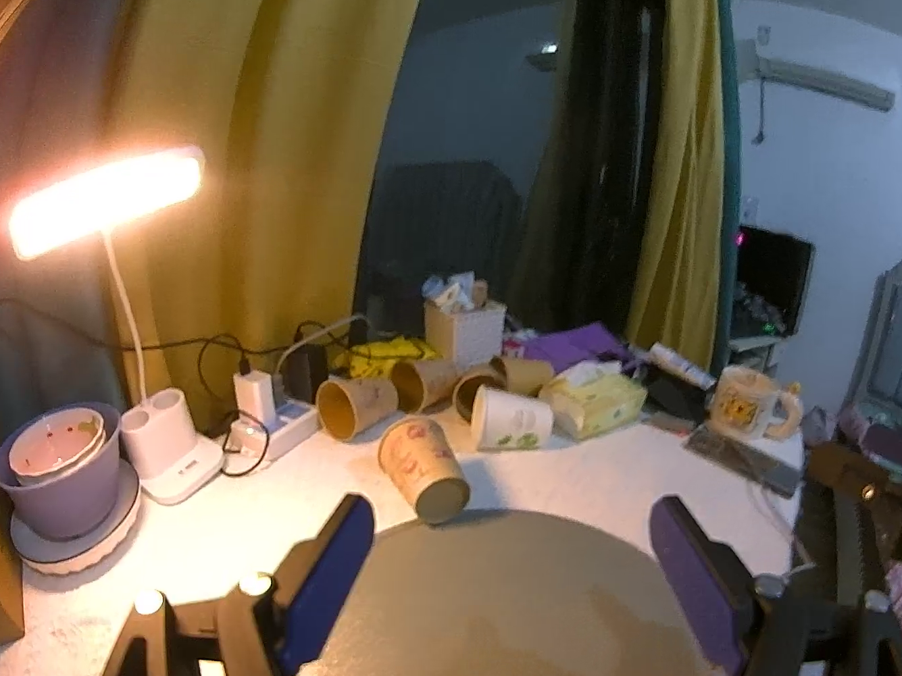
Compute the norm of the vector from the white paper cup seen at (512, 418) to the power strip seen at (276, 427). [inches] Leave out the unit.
10.7
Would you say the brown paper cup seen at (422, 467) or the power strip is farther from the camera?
power strip
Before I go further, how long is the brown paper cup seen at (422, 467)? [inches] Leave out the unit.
4.1
